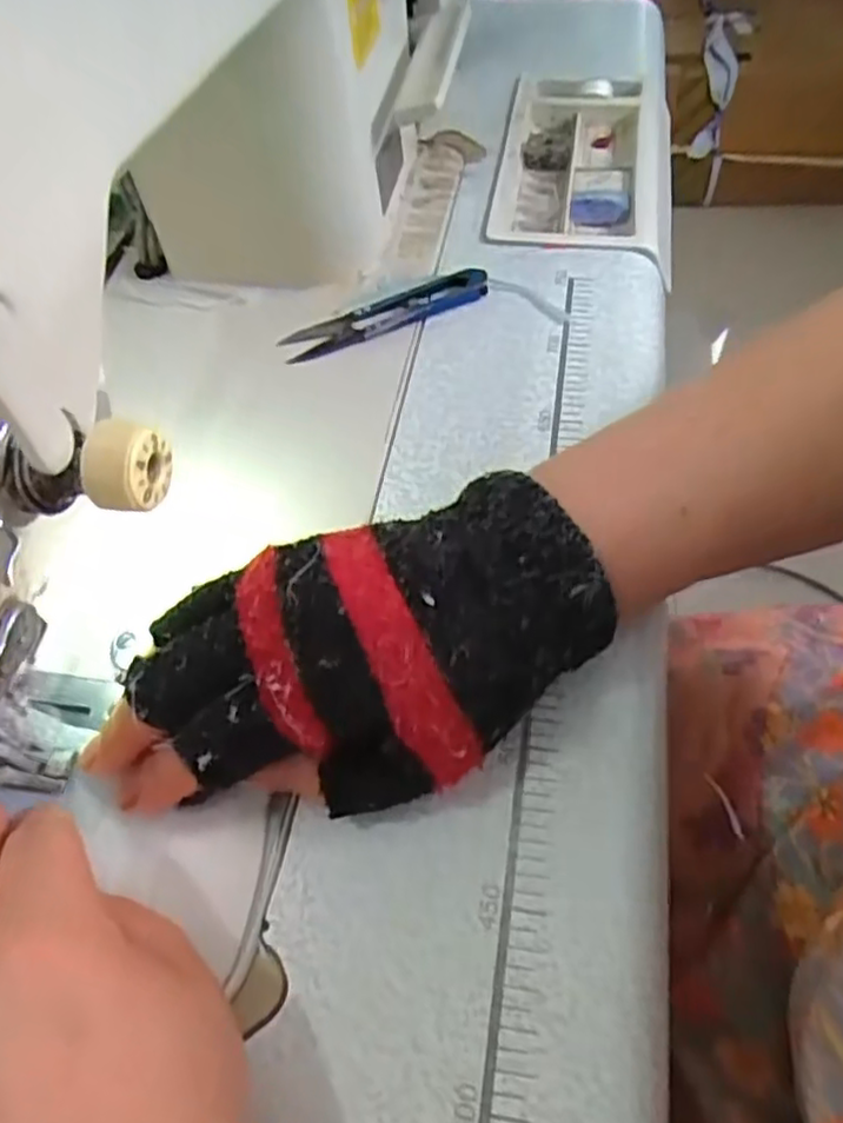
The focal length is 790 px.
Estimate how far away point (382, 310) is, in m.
0.380
